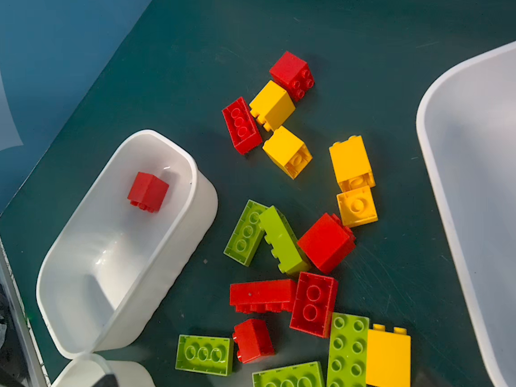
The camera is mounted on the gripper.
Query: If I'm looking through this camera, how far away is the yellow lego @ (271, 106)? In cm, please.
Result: About 34.7 centimeters.
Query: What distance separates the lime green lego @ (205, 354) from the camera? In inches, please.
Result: About 12.3 inches.
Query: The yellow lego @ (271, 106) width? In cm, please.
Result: About 4.2 centimeters.
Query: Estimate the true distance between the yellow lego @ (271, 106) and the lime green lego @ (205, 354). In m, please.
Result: About 0.263 meters.
